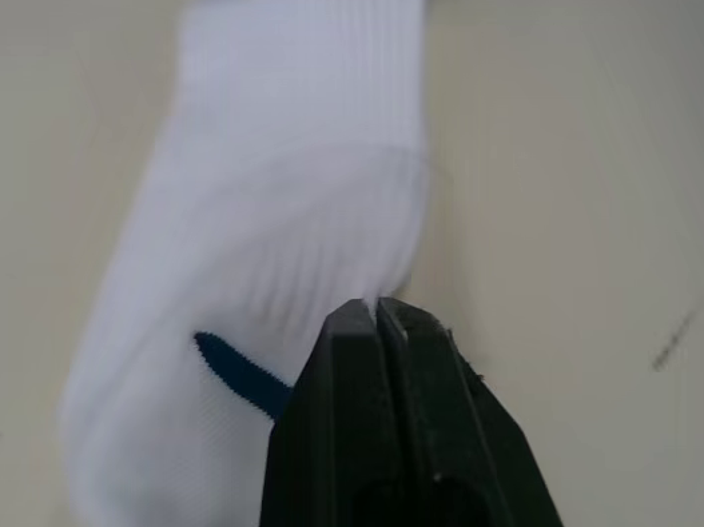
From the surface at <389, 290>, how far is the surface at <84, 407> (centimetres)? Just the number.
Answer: 6.3
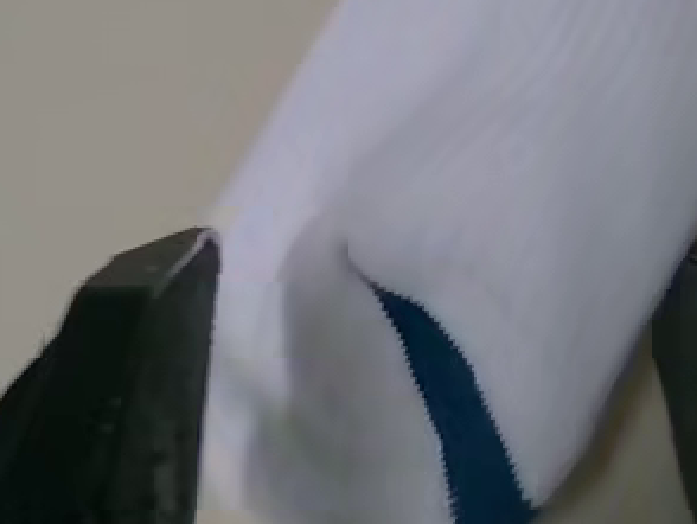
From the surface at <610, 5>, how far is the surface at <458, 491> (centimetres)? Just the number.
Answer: 5.1
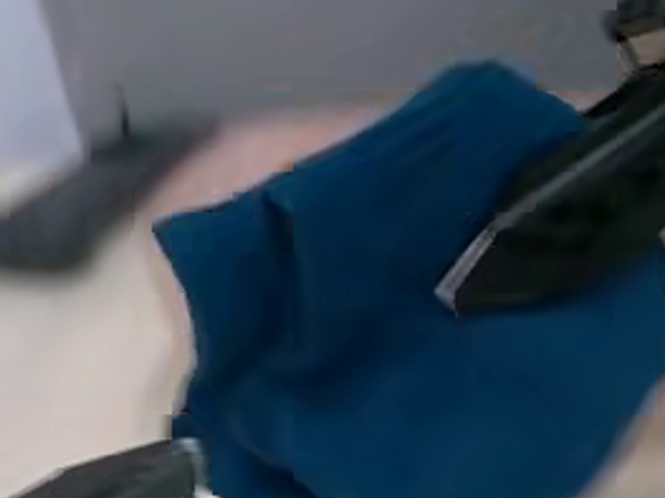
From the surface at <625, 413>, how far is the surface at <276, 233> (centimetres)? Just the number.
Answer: 8.1
